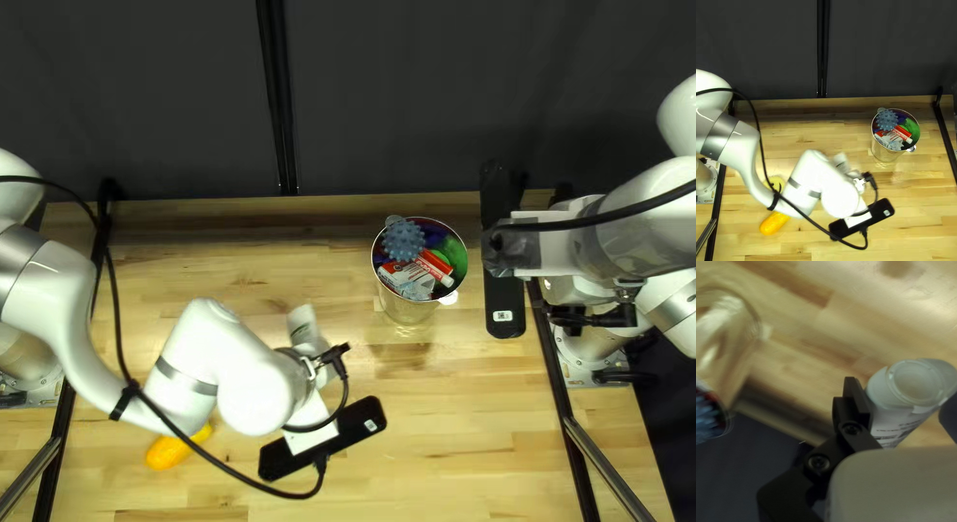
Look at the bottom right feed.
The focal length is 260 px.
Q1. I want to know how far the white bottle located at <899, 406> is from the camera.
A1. Around 5.4 in.

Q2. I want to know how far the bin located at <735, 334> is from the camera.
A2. Around 12.9 in.

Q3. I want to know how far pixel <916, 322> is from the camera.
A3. Around 13.5 in.

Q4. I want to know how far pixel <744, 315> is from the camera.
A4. Around 14.1 in.

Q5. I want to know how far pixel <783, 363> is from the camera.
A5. Around 17.9 in.

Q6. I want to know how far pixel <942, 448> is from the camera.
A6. Around 3.3 in.

